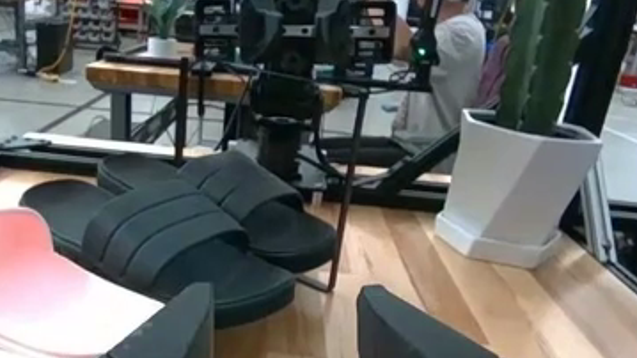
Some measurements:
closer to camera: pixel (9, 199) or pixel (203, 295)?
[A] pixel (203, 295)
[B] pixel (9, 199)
[A]
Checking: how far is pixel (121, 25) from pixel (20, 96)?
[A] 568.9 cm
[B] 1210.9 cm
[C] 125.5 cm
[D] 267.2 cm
[C]
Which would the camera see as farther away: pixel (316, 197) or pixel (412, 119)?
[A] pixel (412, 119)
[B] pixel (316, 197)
[A]
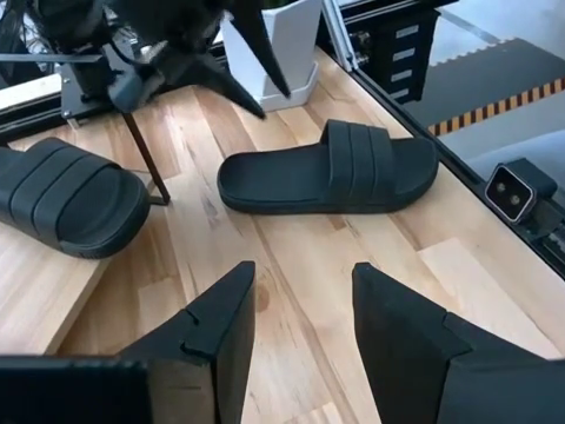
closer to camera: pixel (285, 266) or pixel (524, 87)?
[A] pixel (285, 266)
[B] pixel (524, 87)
[A]
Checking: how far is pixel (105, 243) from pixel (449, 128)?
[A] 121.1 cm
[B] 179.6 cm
[B]
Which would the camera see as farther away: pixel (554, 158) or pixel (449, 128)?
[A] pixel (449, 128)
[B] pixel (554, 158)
[A]
